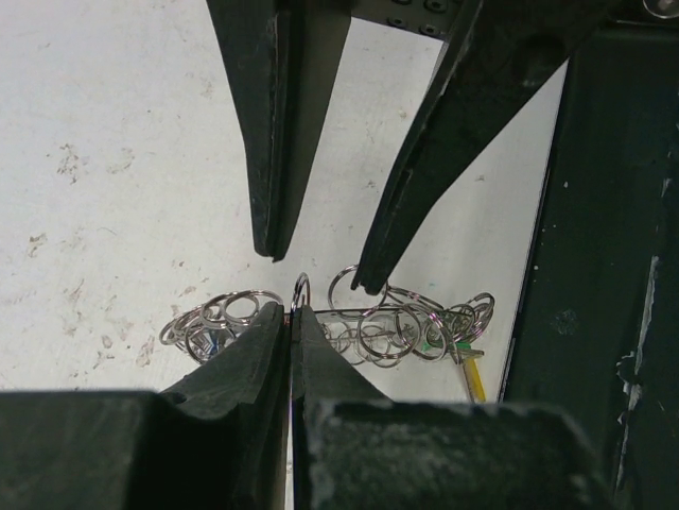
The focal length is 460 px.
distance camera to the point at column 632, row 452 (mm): 256
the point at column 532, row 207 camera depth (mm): 299
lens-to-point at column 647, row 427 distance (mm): 258
